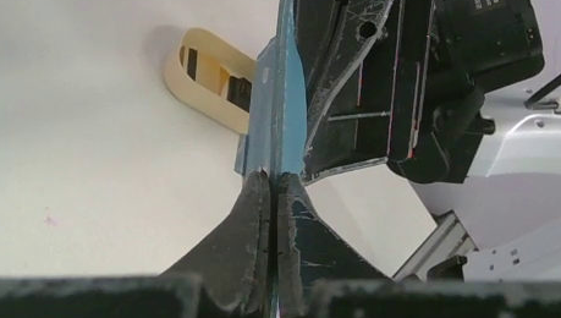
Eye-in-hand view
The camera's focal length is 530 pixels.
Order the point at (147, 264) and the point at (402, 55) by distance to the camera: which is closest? It looks like the point at (402, 55) is nearer.
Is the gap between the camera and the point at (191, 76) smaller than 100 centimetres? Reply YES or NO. YES
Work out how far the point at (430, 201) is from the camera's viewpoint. It's roughly 94.6 centimetres from the lens.
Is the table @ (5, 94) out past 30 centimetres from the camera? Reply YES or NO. YES
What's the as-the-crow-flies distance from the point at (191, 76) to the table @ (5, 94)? ~22.5 centimetres
